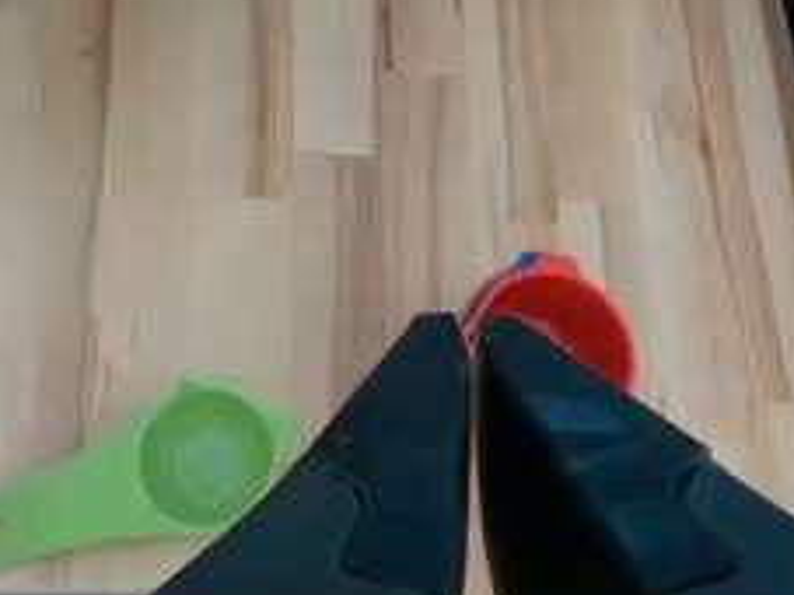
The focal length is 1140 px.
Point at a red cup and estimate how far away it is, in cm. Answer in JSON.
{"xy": [540, 292], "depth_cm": 50.7}
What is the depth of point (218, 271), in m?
0.54
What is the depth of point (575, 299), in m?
0.51
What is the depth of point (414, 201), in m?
0.58
